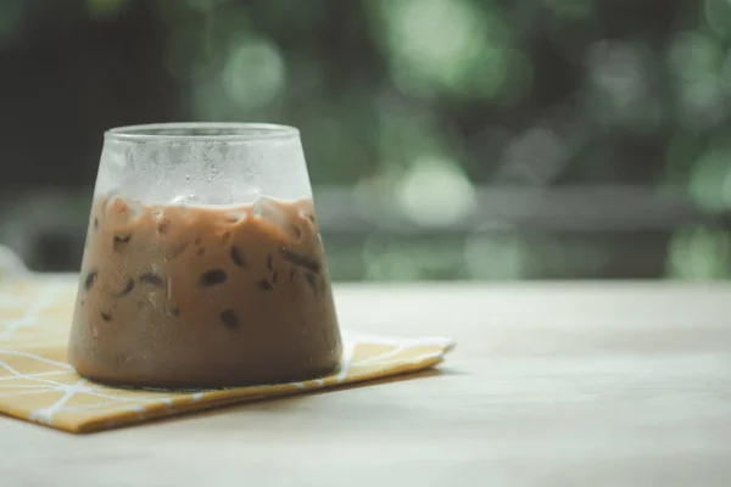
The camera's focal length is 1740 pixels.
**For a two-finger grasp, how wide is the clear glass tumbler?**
3.5 inches

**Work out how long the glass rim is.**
2.8 inches

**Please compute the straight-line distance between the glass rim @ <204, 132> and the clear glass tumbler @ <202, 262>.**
2.8 inches

